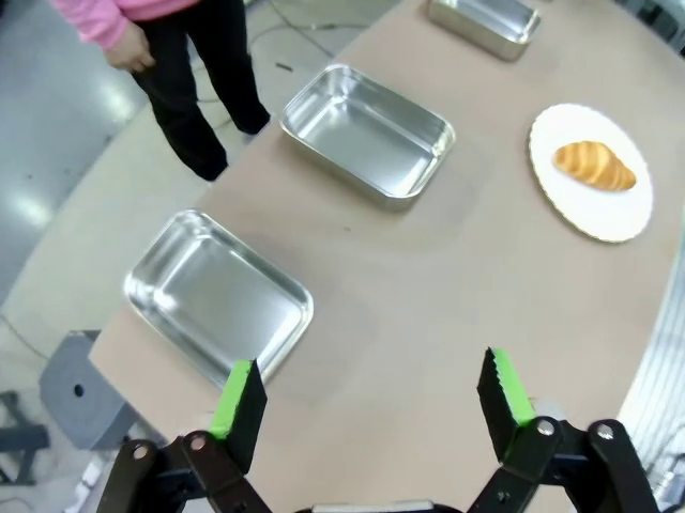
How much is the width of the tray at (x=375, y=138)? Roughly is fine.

roughly 7 inches

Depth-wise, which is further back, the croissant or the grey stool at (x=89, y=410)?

the grey stool

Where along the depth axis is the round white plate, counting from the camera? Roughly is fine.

roughly 18 inches

